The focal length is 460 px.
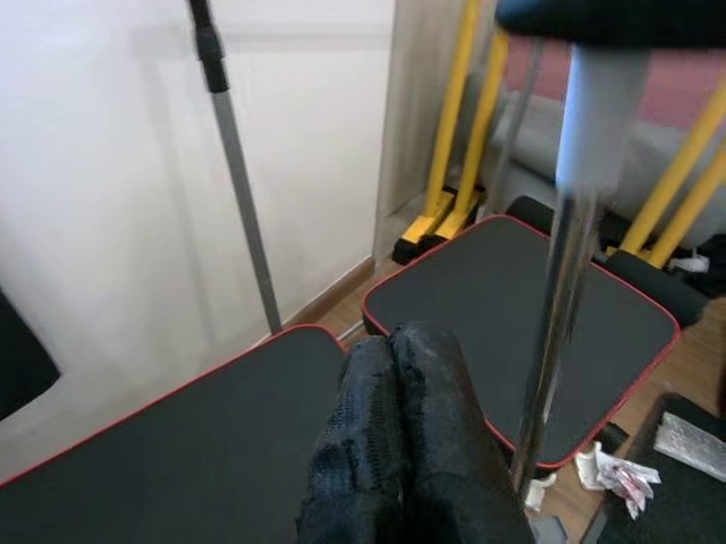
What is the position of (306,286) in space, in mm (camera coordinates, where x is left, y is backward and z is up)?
(137, -1019, -41)

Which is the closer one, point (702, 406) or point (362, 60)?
point (362, 60)

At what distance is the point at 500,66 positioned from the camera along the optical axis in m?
1.064

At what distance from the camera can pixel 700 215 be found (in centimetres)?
105.7

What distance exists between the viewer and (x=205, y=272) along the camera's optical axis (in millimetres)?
753

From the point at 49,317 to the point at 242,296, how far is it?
1.080ft

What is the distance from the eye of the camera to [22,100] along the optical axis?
0.449 meters

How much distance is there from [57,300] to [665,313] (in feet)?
2.380

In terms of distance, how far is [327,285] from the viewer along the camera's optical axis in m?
1.090

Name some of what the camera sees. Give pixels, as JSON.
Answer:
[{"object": "shaft", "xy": [563, 294]}]

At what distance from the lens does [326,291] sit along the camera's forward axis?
3.586 ft

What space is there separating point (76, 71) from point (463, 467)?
1.851ft

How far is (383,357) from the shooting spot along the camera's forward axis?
0.088 m

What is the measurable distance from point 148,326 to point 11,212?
0.270 m

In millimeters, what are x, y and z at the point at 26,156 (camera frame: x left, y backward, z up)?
(354, -473, 114)

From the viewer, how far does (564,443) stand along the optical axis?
416 millimetres

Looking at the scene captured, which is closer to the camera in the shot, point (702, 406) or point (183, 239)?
point (183, 239)

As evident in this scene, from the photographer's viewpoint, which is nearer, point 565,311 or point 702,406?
point 565,311
